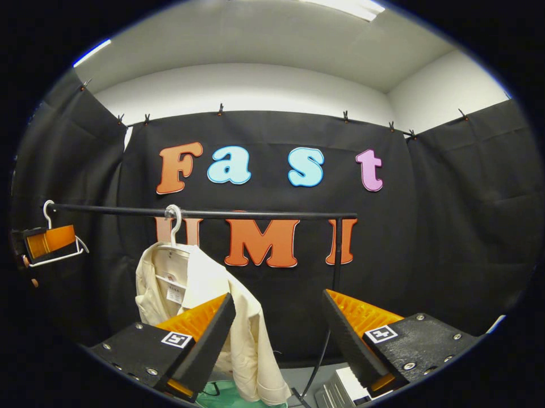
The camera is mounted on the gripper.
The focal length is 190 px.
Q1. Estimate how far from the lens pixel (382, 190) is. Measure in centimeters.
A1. 99.3 centimeters

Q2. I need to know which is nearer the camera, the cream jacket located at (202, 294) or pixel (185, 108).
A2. the cream jacket located at (202, 294)

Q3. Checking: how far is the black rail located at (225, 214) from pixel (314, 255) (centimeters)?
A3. 68.7 centimeters

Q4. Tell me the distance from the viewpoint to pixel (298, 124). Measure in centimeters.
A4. 104.1 centimeters

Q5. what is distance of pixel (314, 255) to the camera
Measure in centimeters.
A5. 90.8 centimeters

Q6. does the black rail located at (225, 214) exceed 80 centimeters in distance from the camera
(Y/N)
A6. N

